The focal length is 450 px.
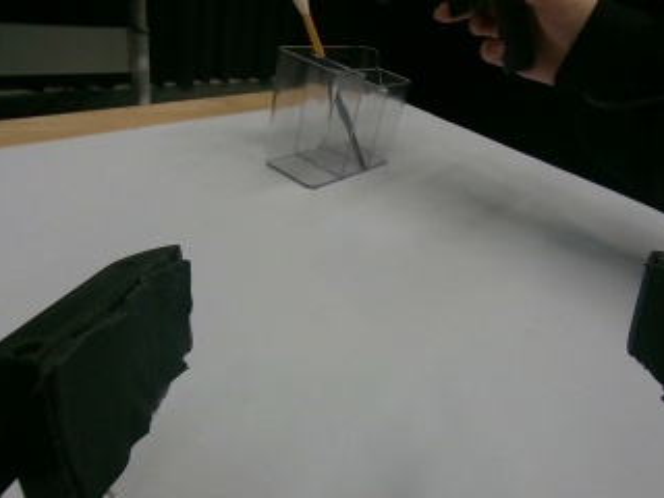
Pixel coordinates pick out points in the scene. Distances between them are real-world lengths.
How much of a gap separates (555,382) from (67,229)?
1.005 feet

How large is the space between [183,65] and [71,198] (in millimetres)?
2421

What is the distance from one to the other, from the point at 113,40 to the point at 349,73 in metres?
1.651

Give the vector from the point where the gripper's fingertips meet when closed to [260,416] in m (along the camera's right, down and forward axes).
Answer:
(-0.050, 0.067, 0.090)

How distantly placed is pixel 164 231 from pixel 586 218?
412 millimetres

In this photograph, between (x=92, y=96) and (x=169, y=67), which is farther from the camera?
(x=169, y=67)

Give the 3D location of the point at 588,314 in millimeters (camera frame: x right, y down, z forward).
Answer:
(188, 48, 316)

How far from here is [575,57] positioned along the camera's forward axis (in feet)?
1.070

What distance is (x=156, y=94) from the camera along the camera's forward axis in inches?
91.98

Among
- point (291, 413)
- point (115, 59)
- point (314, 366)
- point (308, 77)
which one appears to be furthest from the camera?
point (115, 59)

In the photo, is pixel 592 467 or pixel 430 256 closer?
pixel 592 467

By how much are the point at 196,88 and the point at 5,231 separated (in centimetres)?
248.5

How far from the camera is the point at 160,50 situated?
235.3cm

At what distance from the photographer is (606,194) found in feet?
1.775

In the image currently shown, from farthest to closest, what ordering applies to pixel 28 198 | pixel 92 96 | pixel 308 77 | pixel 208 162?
pixel 92 96 > pixel 208 162 > pixel 308 77 > pixel 28 198

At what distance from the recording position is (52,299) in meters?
0.237

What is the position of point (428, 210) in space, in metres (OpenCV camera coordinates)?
(0.088, -0.035, 0.403)

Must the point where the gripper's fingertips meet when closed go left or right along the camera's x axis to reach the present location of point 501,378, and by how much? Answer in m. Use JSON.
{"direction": "right", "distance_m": 0.077}

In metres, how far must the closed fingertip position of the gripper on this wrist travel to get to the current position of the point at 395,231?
0.252

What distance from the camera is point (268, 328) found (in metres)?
0.247

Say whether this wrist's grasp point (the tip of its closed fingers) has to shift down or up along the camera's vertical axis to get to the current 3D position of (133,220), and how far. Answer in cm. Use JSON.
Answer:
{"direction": "up", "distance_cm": 2.6}

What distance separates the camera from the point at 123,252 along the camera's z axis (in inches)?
10.97

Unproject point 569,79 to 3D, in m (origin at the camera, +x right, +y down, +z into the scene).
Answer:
(0.186, -0.132, 0.337)

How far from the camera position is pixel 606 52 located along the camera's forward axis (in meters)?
0.315

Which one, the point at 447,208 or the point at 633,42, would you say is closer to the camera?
the point at 633,42

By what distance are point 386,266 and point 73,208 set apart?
0.211 m

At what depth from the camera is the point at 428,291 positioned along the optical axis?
30.3 centimetres
